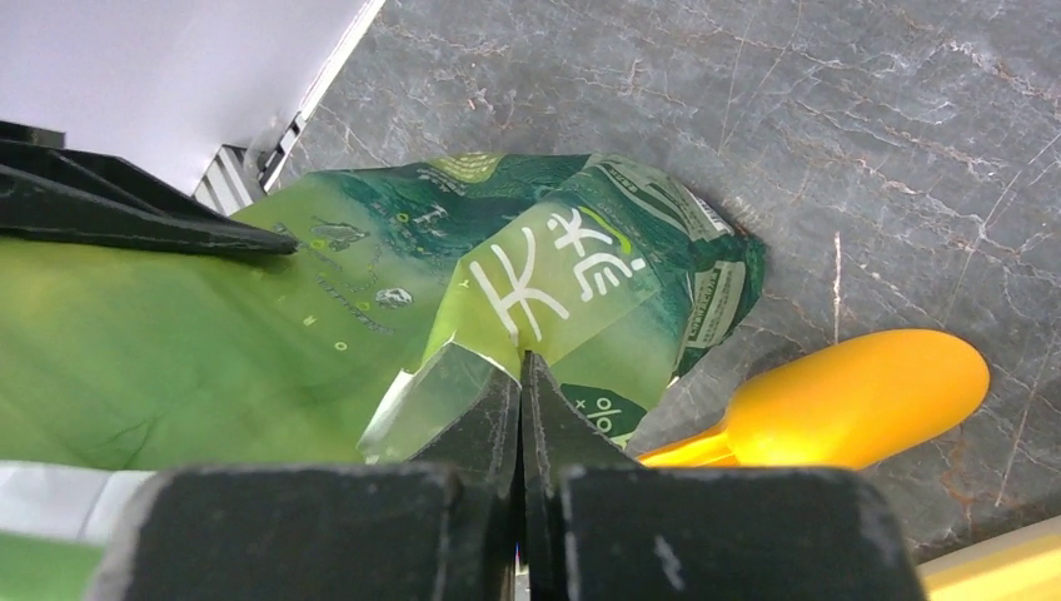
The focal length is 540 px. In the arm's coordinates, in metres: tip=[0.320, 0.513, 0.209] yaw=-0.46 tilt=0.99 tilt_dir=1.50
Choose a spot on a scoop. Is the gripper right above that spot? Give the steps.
Scoop: at (851, 401)
Spot straight below the gripper: (686, 329)
Gap right in the picture ≈ 0.084 m
Gap up in the picture ≈ -0.029 m
Picture right, in the arm's axes = (cos(yaw), sin(yaw)) = (cos(-0.46), sin(-0.46)) = (0.896, -0.444)
Picture up, in the arm's axes = (-sin(yaw), cos(yaw)) = (0.444, 0.896)
Move = gap right · picture right + gap up · picture up = 0.084 · (0.896, -0.444) + (-0.029) · (0.444, 0.896) = (0.062, -0.063) m
Goal = tip + move = (0.320, 0.513) + (0.062, -0.063) = (0.382, 0.450) m
Distance to move = √(0.062² + (-0.063)²) = 0.088 m
Lined up (within 0.02 m)? 0.088 ≥ 0.02, so no
